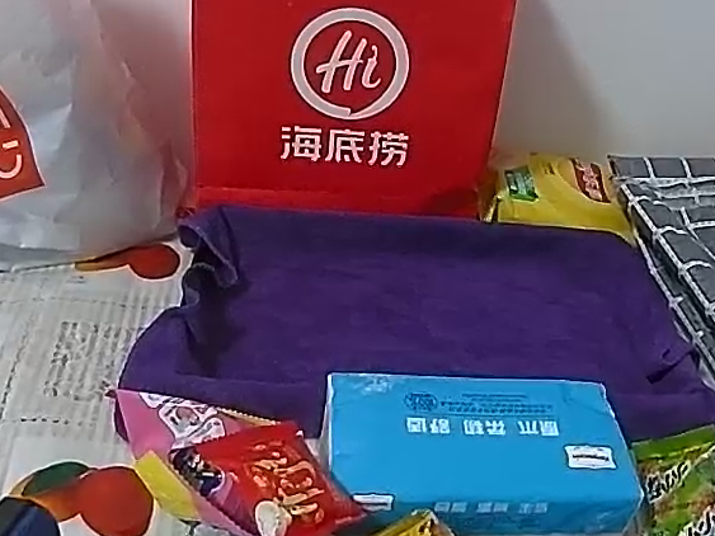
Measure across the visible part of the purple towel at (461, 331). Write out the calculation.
True size: about 34.5 cm
Edges: (163, 313), (688, 345)
Size in the image = sqrt((688 - 163)^2 + (345 - 313)^2) = 526 px
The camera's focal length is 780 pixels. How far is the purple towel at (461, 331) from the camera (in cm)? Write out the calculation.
Depth = focal length * true size / size in the image = 780 * 34.5 / 526 = 51.2 cm
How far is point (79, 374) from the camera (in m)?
0.47
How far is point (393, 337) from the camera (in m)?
0.54
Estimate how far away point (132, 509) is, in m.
0.39
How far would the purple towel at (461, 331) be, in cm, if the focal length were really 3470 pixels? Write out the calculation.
Depth = focal length * true size / size in the image = 3470 * 34.5 / 526 = 227.6 cm
